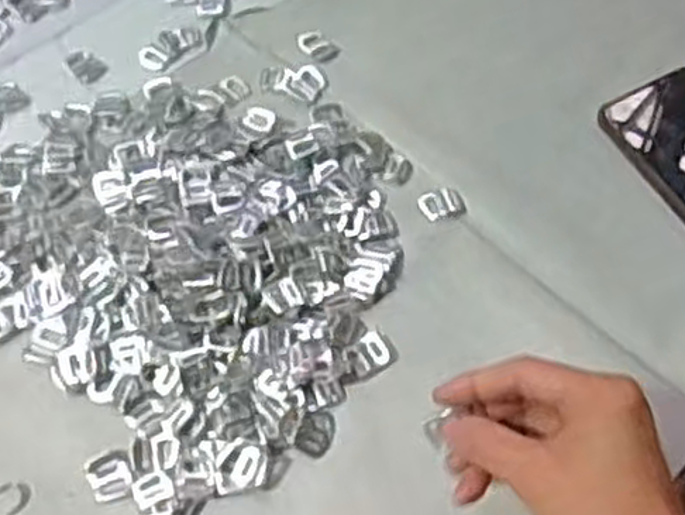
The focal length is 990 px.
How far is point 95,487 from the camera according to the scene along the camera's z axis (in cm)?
48.8

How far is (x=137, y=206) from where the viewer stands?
557mm

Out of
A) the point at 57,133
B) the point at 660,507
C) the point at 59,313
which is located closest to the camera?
the point at 660,507

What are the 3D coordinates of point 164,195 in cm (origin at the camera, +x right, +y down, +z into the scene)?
(-9.7, -3.5, 55.7)

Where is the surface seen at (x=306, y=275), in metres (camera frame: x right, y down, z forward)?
(-0.018, 0.009, 0.530)

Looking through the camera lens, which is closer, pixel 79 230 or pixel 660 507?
pixel 660 507

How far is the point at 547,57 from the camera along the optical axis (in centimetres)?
61.8

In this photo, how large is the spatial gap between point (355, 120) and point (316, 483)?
220 millimetres

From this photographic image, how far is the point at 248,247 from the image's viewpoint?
1.738ft

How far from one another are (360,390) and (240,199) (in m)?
0.128

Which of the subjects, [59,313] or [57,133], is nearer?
[59,313]

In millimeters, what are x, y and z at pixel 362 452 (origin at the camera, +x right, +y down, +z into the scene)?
(11, 95, 494)

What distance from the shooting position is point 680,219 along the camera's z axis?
1.830 feet

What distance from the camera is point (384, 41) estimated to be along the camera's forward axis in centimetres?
63.2

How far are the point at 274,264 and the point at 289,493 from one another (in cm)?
11.8

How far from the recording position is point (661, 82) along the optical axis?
1.951 feet

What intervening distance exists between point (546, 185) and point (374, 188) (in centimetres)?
10.0

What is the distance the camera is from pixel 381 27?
0.639 m

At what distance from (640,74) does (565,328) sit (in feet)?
0.598

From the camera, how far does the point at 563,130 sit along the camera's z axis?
0.585m

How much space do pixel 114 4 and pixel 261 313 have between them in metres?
0.254

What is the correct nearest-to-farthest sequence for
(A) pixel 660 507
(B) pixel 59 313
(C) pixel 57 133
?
(A) pixel 660 507, (B) pixel 59 313, (C) pixel 57 133
